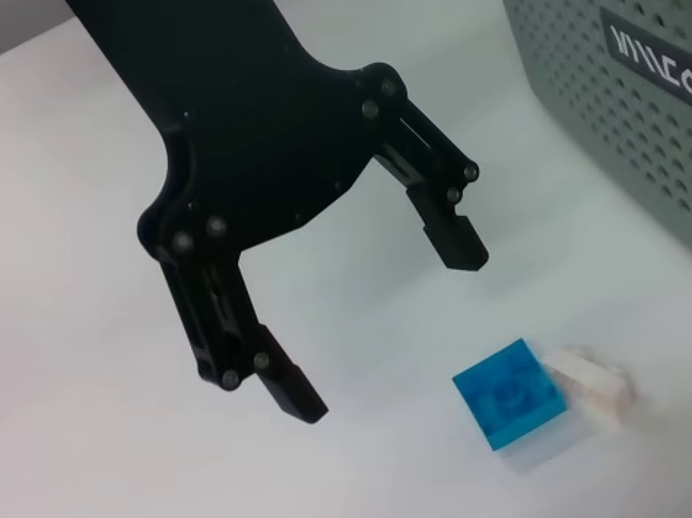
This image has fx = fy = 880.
* **the small blue plastic block breadth:** 3.0 centimetres
* **sensor-to-small blue plastic block distance:** 32.4 centimetres
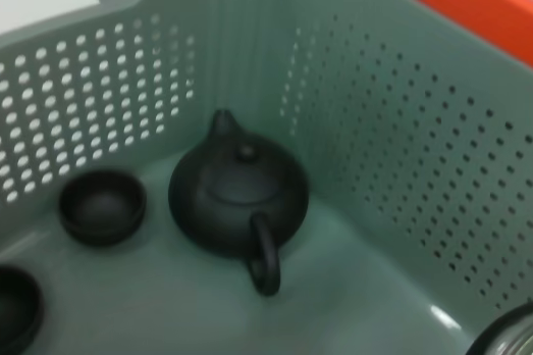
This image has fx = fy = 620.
* **the black teapot breadth:** 8.1 centimetres
* **sensor-to-black teapot distance:** 34.6 centimetres
